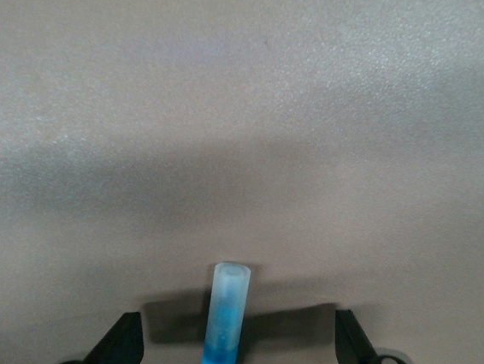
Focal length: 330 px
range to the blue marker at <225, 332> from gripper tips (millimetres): 25
